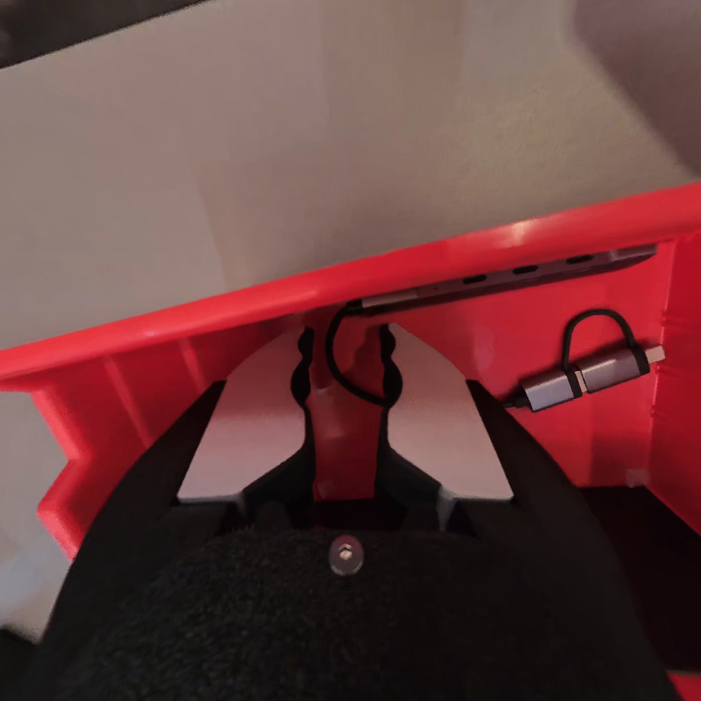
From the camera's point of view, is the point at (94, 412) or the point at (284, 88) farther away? The point at (284, 88).
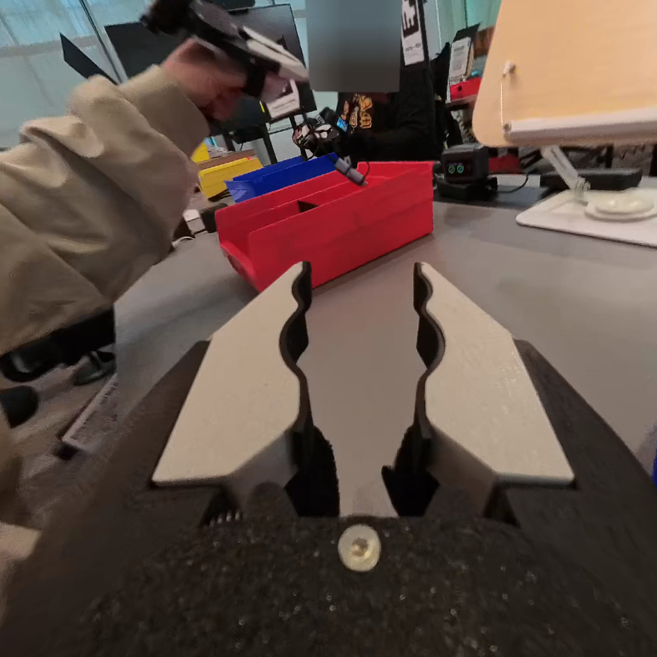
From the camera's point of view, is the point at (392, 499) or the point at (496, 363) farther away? The point at (392, 499).
